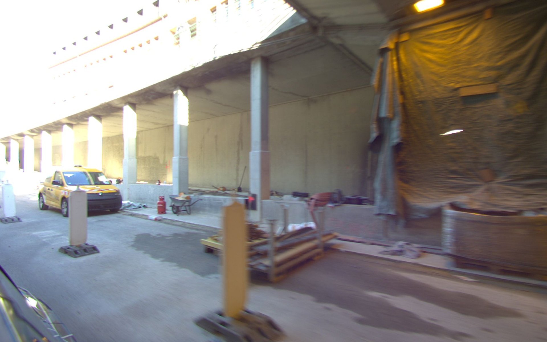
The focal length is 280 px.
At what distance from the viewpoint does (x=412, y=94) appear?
5553 millimetres

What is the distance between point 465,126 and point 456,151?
44 cm

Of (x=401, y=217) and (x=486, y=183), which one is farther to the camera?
(x=401, y=217)

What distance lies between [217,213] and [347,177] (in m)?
5.46

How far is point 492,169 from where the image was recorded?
4.76 metres

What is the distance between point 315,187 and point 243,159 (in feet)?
14.9

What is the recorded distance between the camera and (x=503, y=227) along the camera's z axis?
12.5 ft

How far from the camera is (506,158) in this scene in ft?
15.4

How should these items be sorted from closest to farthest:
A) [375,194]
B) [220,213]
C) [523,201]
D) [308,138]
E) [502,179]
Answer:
[523,201], [502,179], [220,213], [375,194], [308,138]

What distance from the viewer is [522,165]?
4.52 metres

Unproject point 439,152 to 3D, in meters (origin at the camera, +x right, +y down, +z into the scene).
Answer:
(3.18, -0.32, 5.32)

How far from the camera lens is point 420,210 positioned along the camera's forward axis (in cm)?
532

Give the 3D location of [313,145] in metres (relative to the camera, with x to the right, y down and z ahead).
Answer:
(1.96, -1.06, 12.60)

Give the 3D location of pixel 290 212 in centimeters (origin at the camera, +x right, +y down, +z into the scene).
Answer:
(55, 109, 753)

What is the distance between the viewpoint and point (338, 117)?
1181 cm

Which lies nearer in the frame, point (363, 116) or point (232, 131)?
point (363, 116)

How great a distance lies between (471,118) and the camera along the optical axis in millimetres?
5037

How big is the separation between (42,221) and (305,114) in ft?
34.4

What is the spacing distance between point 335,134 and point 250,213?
5.53 m

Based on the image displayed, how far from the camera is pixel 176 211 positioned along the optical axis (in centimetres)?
1003

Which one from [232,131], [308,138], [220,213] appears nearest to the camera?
[220,213]

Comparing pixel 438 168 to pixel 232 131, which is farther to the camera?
pixel 232 131

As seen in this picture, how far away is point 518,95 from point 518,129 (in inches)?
20.8
